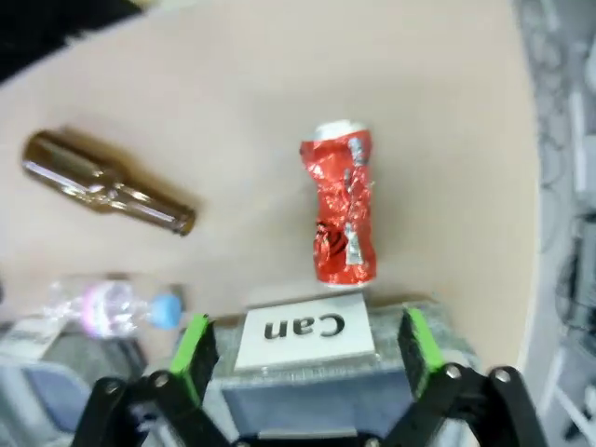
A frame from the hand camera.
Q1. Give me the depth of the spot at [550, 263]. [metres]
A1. That's 1.201 metres.

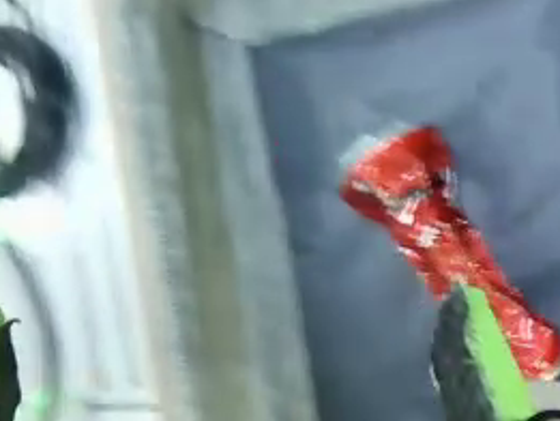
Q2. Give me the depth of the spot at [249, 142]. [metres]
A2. That's 0.382 metres.

